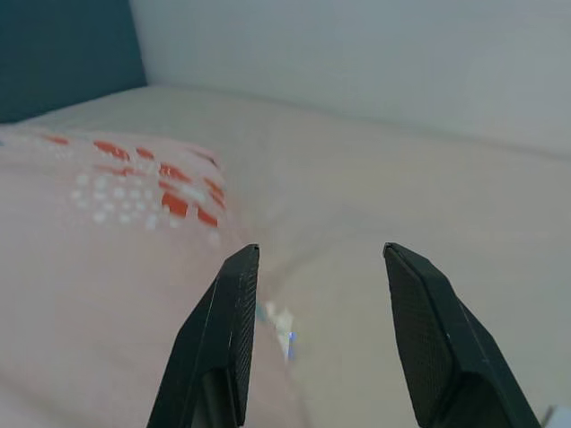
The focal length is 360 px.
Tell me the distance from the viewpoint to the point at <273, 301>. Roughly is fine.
41 cm

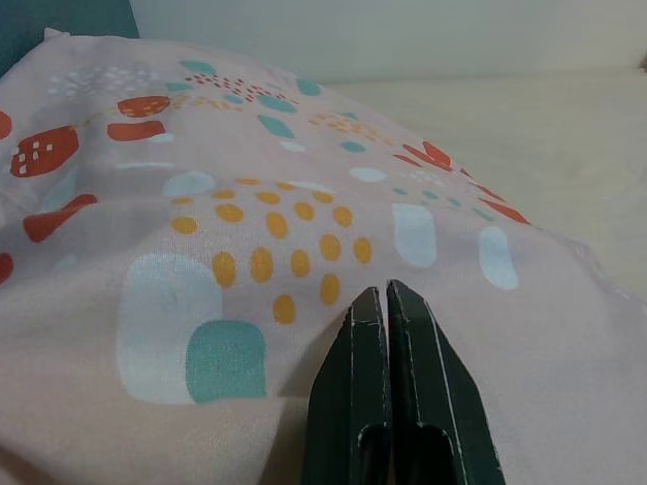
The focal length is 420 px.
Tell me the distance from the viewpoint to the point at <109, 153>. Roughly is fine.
17 cm

